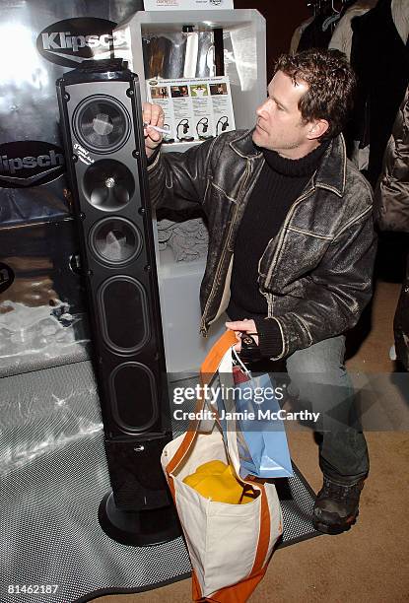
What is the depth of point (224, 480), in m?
1.269
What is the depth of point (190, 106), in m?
2.002
